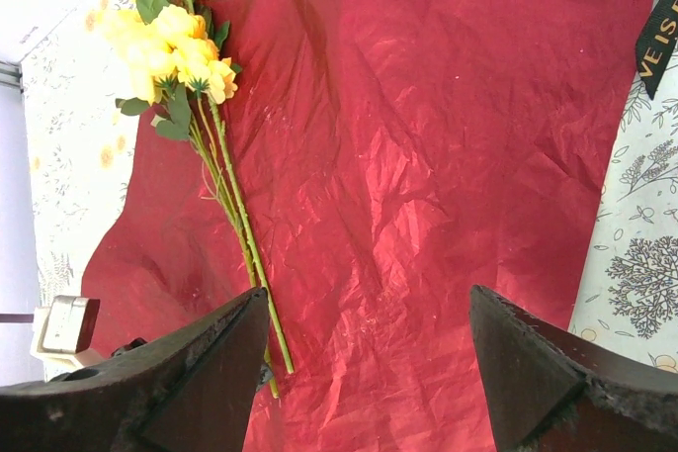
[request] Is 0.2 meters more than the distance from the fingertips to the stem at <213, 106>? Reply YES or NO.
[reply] NO
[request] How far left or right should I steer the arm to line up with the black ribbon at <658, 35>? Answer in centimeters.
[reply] right: 16.3
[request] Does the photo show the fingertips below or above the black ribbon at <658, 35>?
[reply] below
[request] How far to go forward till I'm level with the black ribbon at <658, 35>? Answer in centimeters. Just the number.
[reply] 16.1
